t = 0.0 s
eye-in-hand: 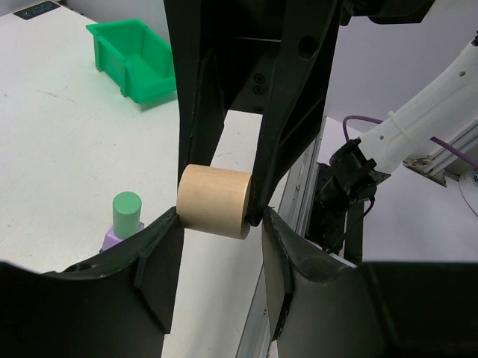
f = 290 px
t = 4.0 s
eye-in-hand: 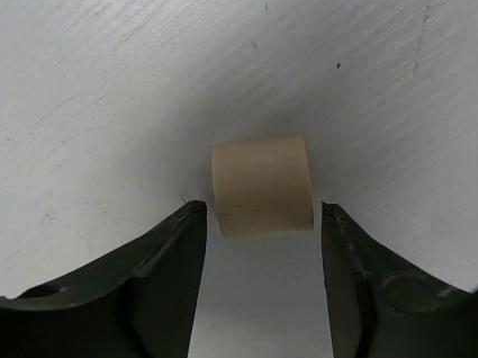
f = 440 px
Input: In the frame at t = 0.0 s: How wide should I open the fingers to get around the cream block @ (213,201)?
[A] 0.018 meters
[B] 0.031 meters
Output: B
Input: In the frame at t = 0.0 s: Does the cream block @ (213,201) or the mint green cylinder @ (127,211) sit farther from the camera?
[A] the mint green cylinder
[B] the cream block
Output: A
